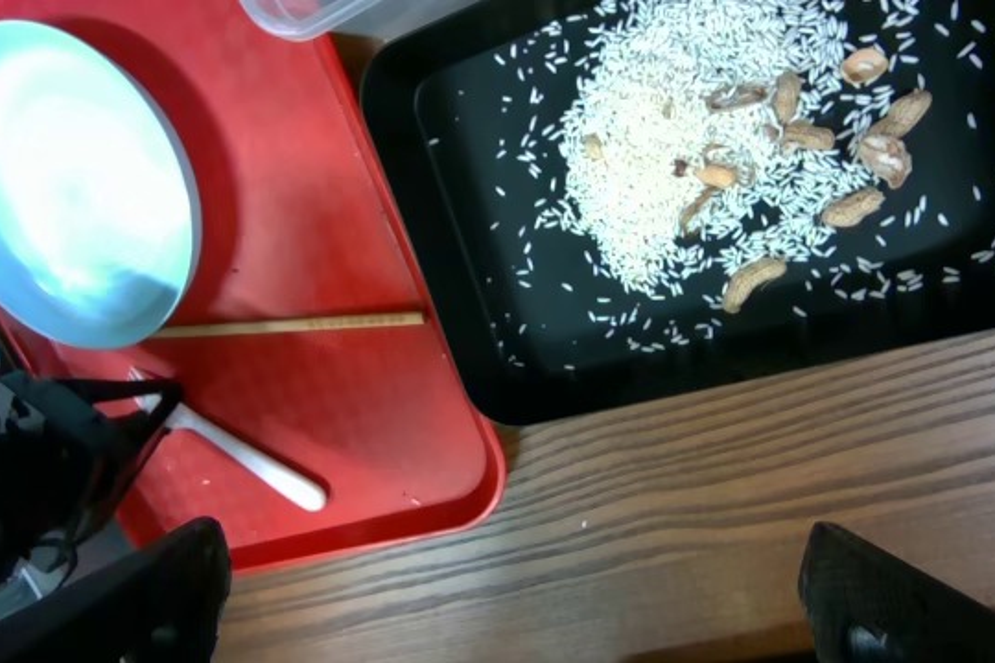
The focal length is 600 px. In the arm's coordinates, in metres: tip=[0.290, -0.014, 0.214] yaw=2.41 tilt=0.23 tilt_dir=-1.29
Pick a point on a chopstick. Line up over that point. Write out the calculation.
Chopstick: pixel (328, 323)
Going straight down, the gripper lands at: (603, 270)
Gap right in the picture ≈ -0.157 m
Gap up in the picture ≈ -0.039 m
Picture right, in the arm's axes = (cos(yaw), sin(yaw)) = (cos(2.41), sin(2.41)) = (-0.744, 0.668)
Picture up, in the arm's axes = (-sin(yaw), cos(yaw)) = (-0.668, -0.744)
Move = gap right × picture right + gap up × picture up = -0.157 × (-0.744, 0.668) + (-0.039) × (-0.668, -0.744) = (0.143, -0.076) m
Goal = tip + move = (0.290, -0.014) + (0.143, -0.076) = (0.433, -0.090) m
Length of the move = √(0.143² + (-0.076)²) = 0.162 m
Lined up before the move (within 0.02 m)? 0.162 ≥ 0.02, so no
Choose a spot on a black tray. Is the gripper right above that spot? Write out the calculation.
Black tray: pixel (435, 80)
Going straight down, the gripper lands at: (603, 270)
Gap right in the picture ≈ -0.085 m
Gap up in the picture ≈ 0.090 m
Picture right, in the arm's axes = (cos(yaw), sin(yaw)) = (cos(2.41), sin(2.41)) = (-0.744, 0.668)
Picture up, in the arm's axes = (-sin(yaw), cos(yaw)) = (-0.668, -0.744)
Move = gap right × picture right + gap up × picture up = -0.085 × (-0.744, 0.668) + 0.090 × (-0.668, -0.744) = (0.003, -0.124) m
Goal = tip + move = (0.290, -0.014) + (0.003, -0.124) = (0.293, -0.138) m
Length of the move = √(0.003² + (-0.124)²) = 0.124 m
Lined up (within 0.02 m)? 0.124 ≥ 0.02, so no
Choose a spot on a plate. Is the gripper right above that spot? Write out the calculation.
Plate: pixel (63, 183)
Going straight down, the gripper lands at: (603, 270)
Gap right in the picture ≈ -0.323 m
Gap up in the picture ≈ 0.038 m
Picture right, in the arm's axes = (cos(yaw), sin(yaw)) = (cos(2.41), sin(2.41)) = (-0.744, 0.668)
Picture up, in the arm's axes = (-sin(yaw), cos(yaw)) = (-0.668, -0.744)
Move = gap right × picture right + gap up × picture up = -0.323 × (-0.744, 0.668) + 0.038 × (-0.668, -0.744) = (0.215, -0.244) m
Goal = tip + move = (0.290, -0.014) + (0.215, -0.244) = (0.505, -0.258) m
Length of the move = √(0.215² + (-0.244)²) = 0.325 m
Lined up (within 0.02 m)? 0.325 ≥ 0.02, so no
